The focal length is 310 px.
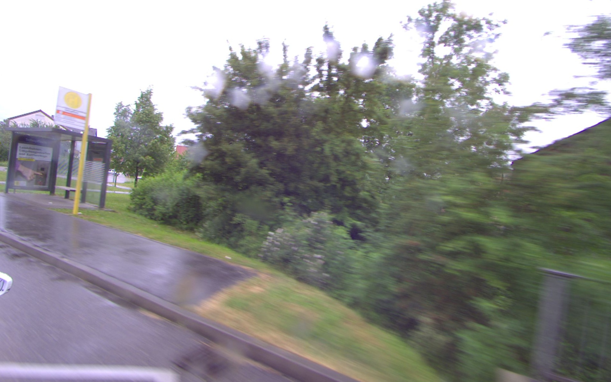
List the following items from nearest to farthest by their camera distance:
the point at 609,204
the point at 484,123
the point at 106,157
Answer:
1. the point at 484,123
2. the point at 609,204
3. the point at 106,157

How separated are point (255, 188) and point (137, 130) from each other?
14.9m

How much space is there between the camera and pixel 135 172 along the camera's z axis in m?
20.6

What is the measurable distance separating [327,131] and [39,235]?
9.15 meters

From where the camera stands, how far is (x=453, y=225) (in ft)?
14.7

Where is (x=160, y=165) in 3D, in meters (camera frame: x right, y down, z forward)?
(-9.43, -2.10, 20.22)

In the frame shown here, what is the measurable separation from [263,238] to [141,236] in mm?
2942

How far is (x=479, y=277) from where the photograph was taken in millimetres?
3884

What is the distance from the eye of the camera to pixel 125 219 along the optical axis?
1064cm

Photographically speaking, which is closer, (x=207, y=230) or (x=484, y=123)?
(x=484, y=123)

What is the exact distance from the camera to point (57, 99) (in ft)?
27.6

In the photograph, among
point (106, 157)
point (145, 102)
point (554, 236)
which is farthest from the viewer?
point (145, 102)

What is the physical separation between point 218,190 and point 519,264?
7.98 meters

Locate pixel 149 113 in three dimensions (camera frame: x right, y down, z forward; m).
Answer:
(-9.69, -5.10, 19.35)

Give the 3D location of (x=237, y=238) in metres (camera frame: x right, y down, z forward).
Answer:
(-2.23, 1.20, 10.11)

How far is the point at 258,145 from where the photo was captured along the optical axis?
34.2ft

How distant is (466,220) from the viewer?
11.8 ft

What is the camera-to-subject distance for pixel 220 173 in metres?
9.36

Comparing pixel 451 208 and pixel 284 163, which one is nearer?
pixel 451 208

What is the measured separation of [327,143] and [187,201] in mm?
5987

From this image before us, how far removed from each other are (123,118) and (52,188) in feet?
23.7

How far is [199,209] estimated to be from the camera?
41.7 feet

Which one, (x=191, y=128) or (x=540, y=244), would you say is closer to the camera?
(x=540, y=244)
